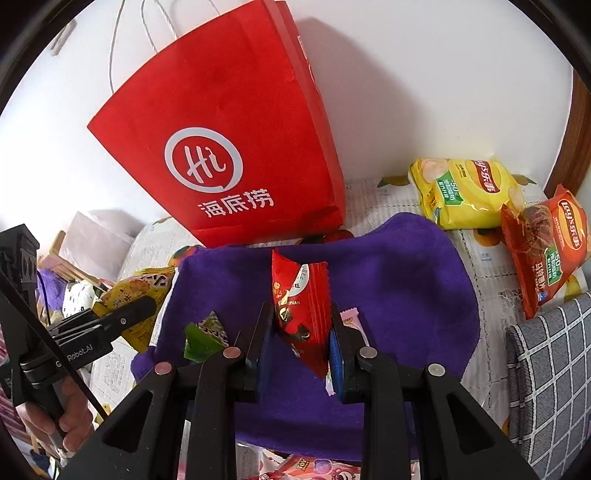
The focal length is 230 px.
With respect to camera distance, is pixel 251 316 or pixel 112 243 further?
pixel 112 243

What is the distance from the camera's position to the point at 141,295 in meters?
0.159

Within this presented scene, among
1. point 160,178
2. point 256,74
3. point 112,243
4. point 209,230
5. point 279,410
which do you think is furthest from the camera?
point 112,243

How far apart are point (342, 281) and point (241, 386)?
18.9 centimetres

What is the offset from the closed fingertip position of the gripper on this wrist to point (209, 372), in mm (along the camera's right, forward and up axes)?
(-30, -67, -3)

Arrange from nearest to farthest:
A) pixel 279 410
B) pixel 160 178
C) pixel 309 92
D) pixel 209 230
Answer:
pixel 309 92 → pixel 279 410 → pixel 160 178 → pixel 209 230

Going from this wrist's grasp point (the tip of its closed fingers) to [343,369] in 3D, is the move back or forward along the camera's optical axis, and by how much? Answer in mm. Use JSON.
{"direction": "back", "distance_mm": 60}

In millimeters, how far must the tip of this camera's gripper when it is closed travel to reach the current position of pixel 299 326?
33

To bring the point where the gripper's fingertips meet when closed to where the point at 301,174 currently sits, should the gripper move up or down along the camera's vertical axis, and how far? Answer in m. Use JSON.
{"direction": "up", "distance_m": 0.109}

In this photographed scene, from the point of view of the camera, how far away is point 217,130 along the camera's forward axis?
0.164 m

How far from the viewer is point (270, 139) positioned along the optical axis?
174 millimetres

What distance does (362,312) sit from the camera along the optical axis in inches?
8.59

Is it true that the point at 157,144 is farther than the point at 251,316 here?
No

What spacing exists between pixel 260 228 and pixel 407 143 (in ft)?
0.785

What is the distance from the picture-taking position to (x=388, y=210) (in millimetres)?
292

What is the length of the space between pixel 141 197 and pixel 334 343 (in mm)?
513

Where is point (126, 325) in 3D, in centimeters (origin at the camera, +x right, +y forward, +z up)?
(-13.6, 13.3, -5.8)

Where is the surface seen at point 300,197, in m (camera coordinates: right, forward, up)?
(0.001, 0.233, 0.056)

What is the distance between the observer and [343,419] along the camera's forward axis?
6.52 inches

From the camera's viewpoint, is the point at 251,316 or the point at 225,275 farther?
the point at 225,275

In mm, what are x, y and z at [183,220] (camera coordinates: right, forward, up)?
(-163, 288, 42)

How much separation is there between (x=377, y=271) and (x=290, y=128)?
160 millimetres

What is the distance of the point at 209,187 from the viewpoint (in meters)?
0.224

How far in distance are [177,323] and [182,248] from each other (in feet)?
0.548

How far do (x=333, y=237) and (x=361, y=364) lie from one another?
0.754 ft

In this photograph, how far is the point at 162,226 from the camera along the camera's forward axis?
44.4 cm

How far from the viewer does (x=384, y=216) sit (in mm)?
289
